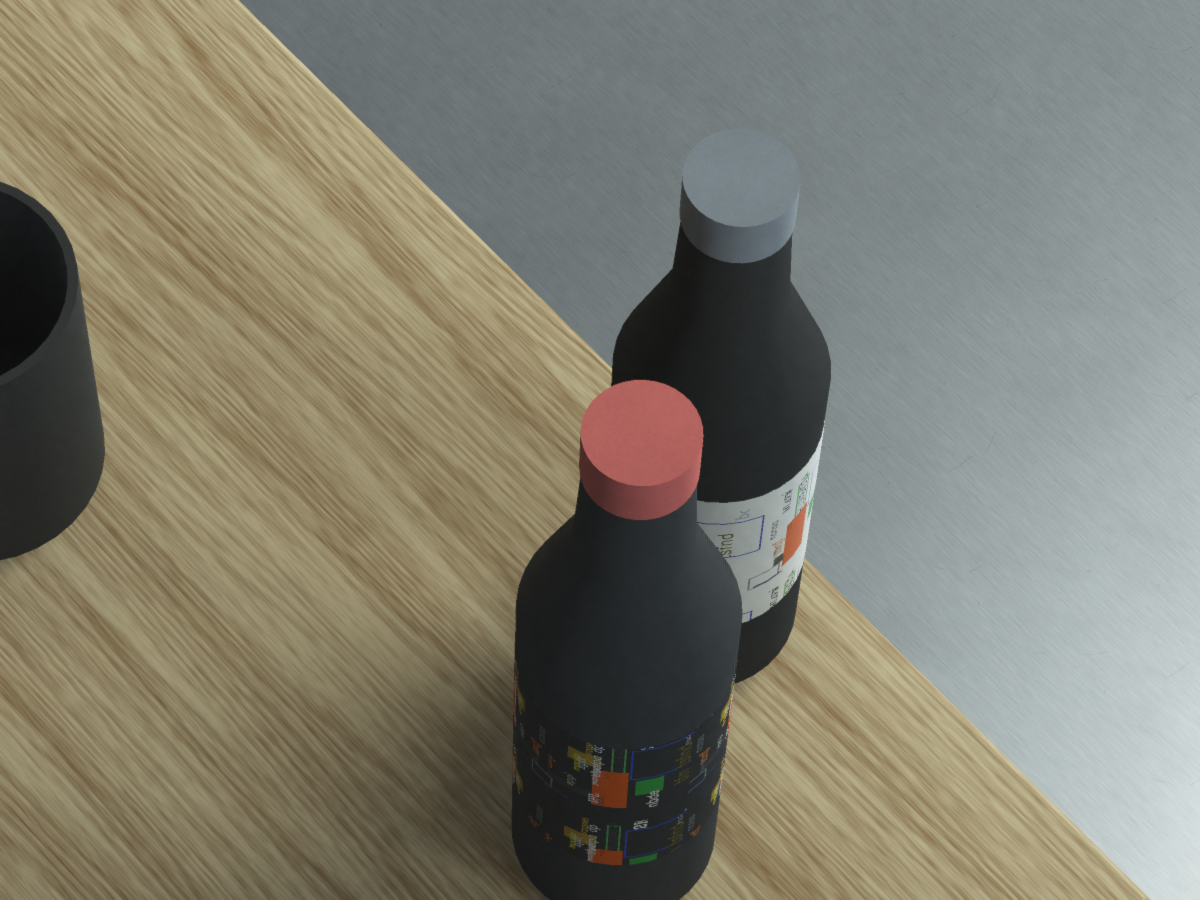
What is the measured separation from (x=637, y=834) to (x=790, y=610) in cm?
10.9

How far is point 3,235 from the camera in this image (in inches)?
47.09

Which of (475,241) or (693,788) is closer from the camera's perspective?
(693,788)

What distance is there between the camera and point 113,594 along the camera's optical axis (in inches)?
48.01

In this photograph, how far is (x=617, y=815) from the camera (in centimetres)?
110.7

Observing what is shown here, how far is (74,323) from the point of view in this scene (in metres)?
1.160

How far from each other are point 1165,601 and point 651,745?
1013 millimetres

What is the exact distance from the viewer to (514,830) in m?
1.172

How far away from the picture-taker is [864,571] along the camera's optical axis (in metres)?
2.050

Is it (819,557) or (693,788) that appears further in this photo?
(819,557)

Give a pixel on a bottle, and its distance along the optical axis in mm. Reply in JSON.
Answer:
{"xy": [742, 371], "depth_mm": 1069}

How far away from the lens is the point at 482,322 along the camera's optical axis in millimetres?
1271

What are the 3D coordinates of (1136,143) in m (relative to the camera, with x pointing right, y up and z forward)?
(0.290, 0.166, 2.186)

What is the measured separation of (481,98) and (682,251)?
45.52 inches

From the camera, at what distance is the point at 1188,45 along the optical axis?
221.9 cm

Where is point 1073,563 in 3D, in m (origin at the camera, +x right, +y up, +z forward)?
(0.241, -0.058, 2.056)

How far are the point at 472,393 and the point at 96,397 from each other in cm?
12.0

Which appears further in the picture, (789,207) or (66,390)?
(66,390)
